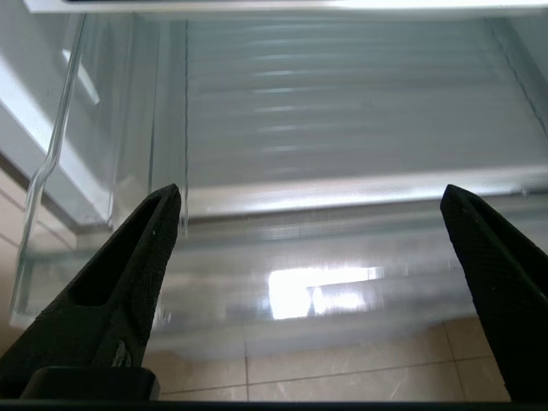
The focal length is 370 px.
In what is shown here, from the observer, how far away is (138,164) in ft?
1.113

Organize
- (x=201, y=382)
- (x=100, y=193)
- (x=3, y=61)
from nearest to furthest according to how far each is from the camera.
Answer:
1. (x=3, y=61)
2. (x=100, y=193)
3. (x=201, y=382)

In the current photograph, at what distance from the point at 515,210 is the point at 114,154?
1.345ft

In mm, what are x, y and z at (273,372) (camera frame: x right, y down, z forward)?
(-2, 465, 1030)

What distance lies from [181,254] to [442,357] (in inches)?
38.20

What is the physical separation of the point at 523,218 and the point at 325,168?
0.747 ft

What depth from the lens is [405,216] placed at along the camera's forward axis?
39.3 cm

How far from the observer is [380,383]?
101.9 cm

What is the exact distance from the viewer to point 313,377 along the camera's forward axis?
1.024 m

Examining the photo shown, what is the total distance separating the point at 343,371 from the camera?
1031 millimetres

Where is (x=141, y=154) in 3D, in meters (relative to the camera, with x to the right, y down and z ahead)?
(-0.119, -0.046, 0.335)

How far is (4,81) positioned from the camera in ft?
0.730

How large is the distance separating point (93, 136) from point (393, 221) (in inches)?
11.62

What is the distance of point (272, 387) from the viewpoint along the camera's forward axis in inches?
39.90

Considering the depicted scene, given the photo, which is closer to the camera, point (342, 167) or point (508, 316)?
point (508, 316)

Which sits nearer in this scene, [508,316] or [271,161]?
[508,316]

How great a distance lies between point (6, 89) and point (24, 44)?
0.033 metres

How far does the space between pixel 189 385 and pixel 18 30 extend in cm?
100.5

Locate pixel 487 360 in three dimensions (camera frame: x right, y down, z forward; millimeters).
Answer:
(611, 443, 1040)

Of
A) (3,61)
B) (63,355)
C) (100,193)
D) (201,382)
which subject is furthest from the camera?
(201,382)

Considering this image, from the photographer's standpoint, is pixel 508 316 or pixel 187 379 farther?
pixel 187 379

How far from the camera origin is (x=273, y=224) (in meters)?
0.386

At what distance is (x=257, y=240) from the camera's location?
0.376m
